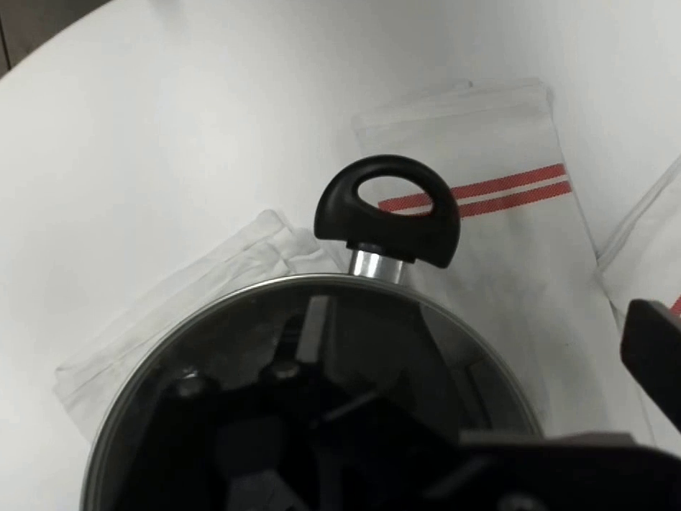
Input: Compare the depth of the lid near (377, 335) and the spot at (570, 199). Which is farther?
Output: spot at (570, 199)
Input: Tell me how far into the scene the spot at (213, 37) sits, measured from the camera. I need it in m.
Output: 0.415
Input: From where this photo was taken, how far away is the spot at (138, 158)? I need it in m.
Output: 0.406
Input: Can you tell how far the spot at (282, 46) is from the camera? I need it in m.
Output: 0.415
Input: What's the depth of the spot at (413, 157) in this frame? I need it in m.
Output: 0.405
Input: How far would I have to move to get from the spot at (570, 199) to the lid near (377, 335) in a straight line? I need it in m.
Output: 0.217
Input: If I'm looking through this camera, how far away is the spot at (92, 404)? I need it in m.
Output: 0.388
